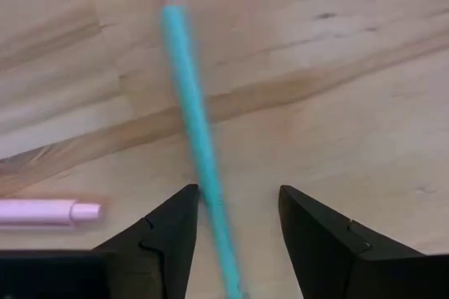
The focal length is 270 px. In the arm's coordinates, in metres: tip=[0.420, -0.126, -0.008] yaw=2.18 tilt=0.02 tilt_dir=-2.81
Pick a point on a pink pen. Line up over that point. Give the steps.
Pink pen: at (12, 214)
Where the gripper would land: (243, 198)
Gap right in the image ~ -0.094 m
Gap up in the image ~ -0.005 m
Image right, in the arm's axes = (cos(yaw), sin(yaw)) = (cos(2.18), sin(2.18)) = (-0.572, 0.820)
Image up, in the arm's axes = (-sin(yaw), cos(yaw)) = (-0.820, -0.572)
Move = gap right * image right + gap up * image up = -0.094 * (-0.572, 0.820) + (-0.005) * (-0.820, -0.572) = (0.058, -0.074) m
New position = tip + move = (0.420, -0.126) + (0.058, -0.074) = (0.478, -0.200) m
Distance to move = sqrt(0.058**2 + (-0.074)**2) = 0.094 m
Lined up before moving (within 0.02 m)? 0.094 >= 0.02, so no
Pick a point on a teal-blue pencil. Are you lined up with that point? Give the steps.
Teal-blue pencil: at (179, 44)
Where the gripper would land: (243, 198)
Gap right in the image ~ -0.023 m
Gap up in the image ~ 0.058 m
Image right, in the arm's axes = (cos(yaw), sin(yaw)) = (cos(2.18), sin(2.18)) = (-0.572, 0.820)
Image up, in the arm's axes = (-sin(yaw), cos(yaw)) = (-0.820, -0.572)
Move = gap right * image right + gap up * image up = -0.023 * (-0.572, 0.820) + 0.058 * (-0.820, -0.572) = (-0.034, -0.052) m
New position = tip + move = (0.420, -0.126) + (-0.034, -0.052) = (0.386, -0.178) m
Distance to move = sqrt((-0.034)**2 + (-0.052)**2) = 0.062 m
Lined up (within 0.02 m)? 0.062 >= 0.02, so no
